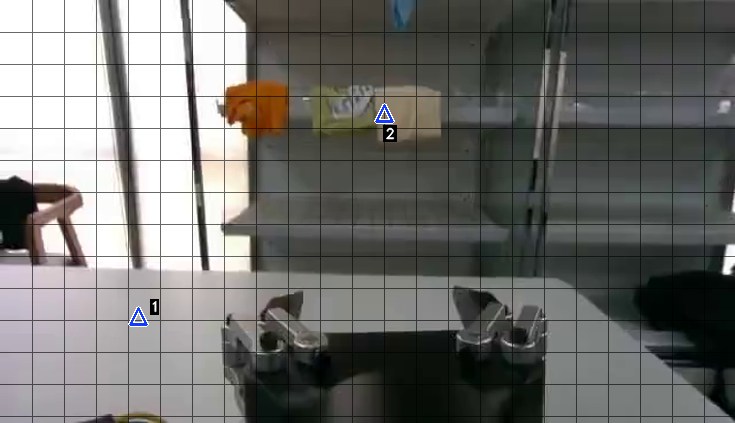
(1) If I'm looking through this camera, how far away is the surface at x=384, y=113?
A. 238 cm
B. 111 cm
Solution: B
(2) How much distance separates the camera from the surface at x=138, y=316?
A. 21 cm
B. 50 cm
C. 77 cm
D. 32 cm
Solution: B
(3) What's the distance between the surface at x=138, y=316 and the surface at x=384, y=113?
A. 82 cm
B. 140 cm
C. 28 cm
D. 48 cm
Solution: A
